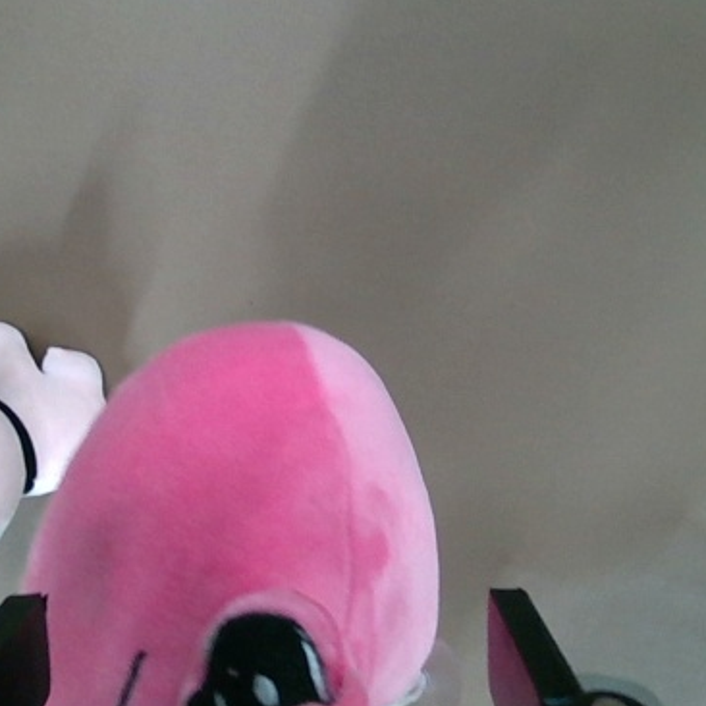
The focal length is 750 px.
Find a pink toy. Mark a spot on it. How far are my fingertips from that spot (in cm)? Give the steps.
Where the fingertips would meet: at (267, 602), depth ≈ 16.4 cm
Pink toy: at (232, 560), depth ≈ 18.8 cm
Forward = object depth - fingertip depth = 18.8 - 16.4 = 2.4 cm
Right of the fingertips ≈ -1.1 cm
Down from the fingertips ≈ -0.2 cm
Straight-line distance = √(forward² + right² + down²) = √(2.4² + (-1.1)² + (-0.2)²) = 2.6 cm
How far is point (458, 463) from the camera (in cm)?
56.9
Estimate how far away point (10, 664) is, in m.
0.131
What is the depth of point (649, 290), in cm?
53.1
